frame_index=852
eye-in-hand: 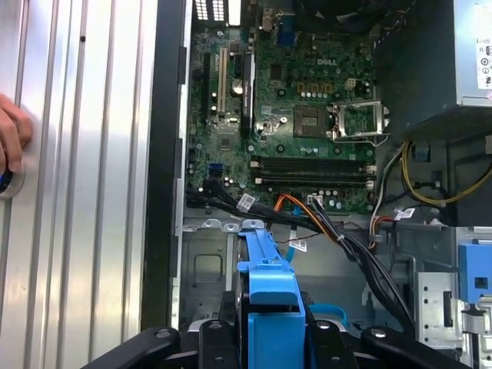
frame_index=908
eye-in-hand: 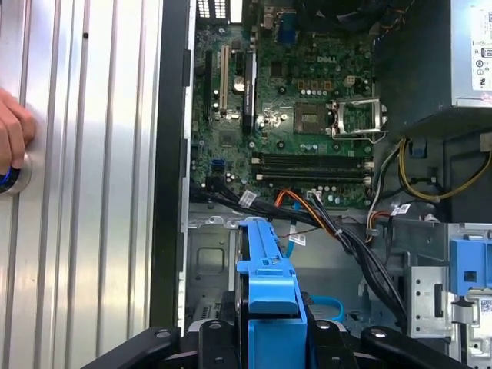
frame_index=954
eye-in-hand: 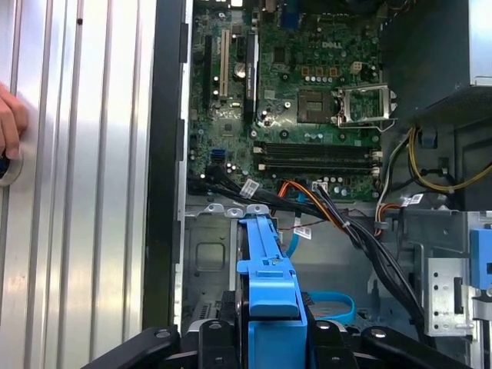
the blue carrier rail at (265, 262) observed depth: 144mm
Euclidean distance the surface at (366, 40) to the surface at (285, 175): 210mm
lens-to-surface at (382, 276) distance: 281mm
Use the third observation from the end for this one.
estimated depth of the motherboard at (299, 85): 400mm
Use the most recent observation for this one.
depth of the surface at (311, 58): 395mm
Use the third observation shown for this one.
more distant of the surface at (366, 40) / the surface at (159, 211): The surface at (366, 40)
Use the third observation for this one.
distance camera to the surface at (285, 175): 378mm
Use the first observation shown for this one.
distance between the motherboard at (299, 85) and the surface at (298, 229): 190mm
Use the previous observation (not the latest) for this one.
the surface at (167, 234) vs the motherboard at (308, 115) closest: The surface at (167, 234)
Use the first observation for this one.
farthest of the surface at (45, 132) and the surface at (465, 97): The surface at (45, 132)
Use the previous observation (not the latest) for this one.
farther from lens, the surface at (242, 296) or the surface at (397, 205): The surface at (397, 205)
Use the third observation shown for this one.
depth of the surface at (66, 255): 385mm
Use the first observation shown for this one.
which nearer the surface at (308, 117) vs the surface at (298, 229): The surface at (298, 229)
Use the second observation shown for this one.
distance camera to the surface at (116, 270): 407mm
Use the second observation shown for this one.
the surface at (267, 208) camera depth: 336mm
